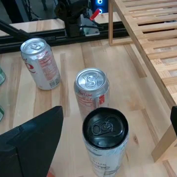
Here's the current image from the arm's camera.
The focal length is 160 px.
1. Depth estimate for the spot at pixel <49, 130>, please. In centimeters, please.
8.8 cm.
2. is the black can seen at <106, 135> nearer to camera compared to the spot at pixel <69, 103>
Yep.
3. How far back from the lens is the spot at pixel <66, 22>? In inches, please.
20.1 in.
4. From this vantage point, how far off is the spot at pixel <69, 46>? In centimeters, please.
54.8 cm.
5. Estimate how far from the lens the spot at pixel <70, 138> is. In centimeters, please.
34.6 cm.
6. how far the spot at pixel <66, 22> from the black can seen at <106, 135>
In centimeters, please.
42.9 cm.
